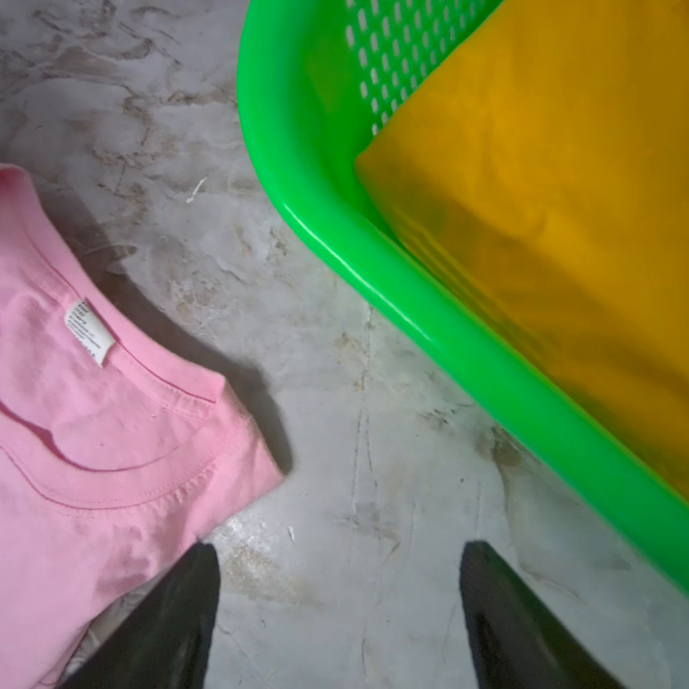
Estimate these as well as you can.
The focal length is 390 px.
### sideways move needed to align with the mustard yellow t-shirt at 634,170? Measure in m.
Right: 0.127 m.

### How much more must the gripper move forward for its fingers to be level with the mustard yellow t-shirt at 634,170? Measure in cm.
About 12.2 cm.

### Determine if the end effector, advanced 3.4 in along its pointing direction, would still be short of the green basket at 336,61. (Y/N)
Y.

